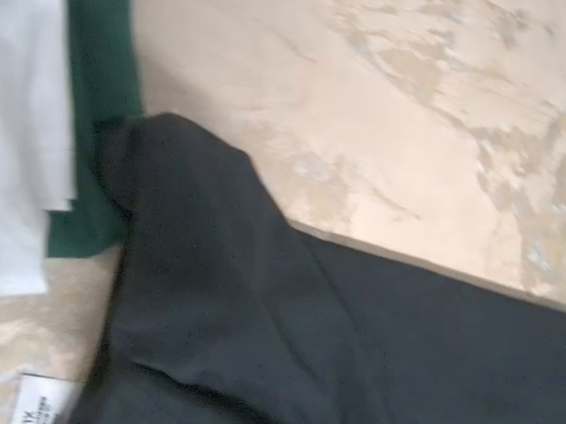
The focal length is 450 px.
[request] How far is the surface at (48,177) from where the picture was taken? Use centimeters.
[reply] Depth: 13.8 cm.
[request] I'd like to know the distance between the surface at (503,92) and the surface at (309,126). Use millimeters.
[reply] Approximately 135 mm.
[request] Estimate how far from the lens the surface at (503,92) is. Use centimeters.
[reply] That's 28.3 cm.
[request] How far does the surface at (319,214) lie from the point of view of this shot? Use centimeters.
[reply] I'd estimate 22.6 cm.
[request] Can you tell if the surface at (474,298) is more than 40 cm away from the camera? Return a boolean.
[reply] false
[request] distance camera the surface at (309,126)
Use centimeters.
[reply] Maybe 22.8 cm.
